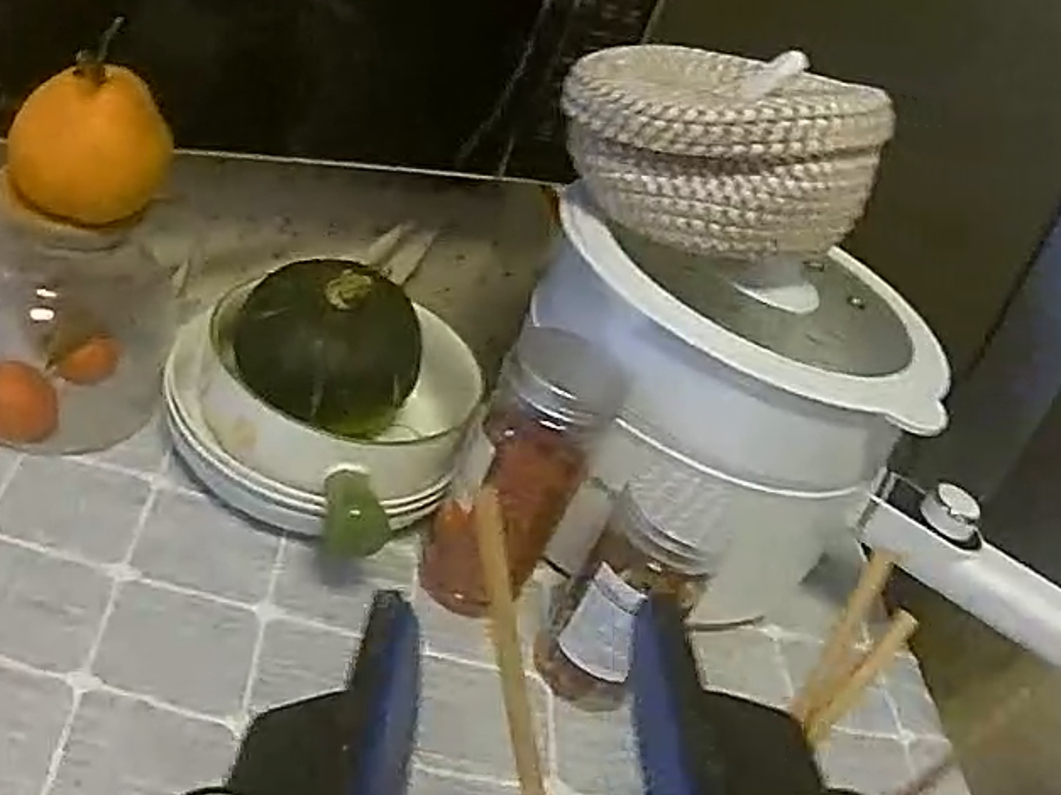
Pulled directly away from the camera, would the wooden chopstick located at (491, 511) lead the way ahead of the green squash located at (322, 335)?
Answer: No
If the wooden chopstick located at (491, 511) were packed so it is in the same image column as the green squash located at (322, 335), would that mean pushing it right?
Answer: No
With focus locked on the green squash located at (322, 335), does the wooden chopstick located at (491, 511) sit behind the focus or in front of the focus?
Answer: In front of the focus
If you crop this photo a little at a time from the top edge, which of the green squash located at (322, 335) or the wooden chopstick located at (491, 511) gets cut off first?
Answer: The green squash
